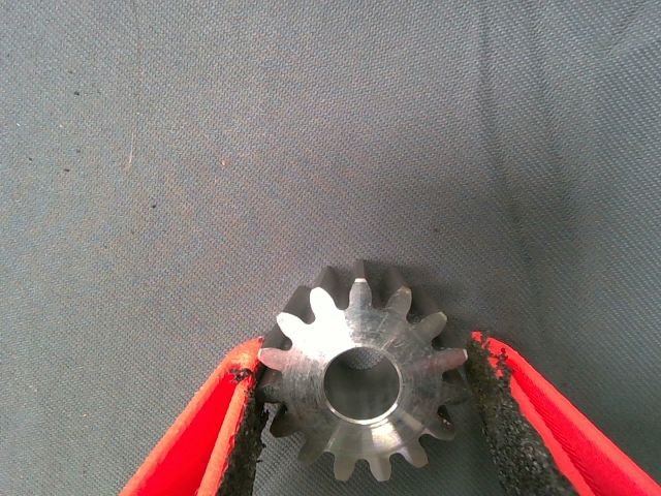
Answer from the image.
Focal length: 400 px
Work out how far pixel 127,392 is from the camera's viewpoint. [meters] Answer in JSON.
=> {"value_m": 0.111}
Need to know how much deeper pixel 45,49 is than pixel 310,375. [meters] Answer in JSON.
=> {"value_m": 0.023}
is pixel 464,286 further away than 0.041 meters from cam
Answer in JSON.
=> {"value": true}
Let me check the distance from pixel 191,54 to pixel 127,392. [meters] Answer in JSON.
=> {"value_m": 0.093}
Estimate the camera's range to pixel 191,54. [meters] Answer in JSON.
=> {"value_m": 0.098}
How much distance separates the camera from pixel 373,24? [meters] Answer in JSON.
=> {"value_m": 0.094}
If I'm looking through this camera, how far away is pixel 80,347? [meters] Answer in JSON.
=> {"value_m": 0.110}
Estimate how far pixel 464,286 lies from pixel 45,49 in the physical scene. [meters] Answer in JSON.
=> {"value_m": 0.123}
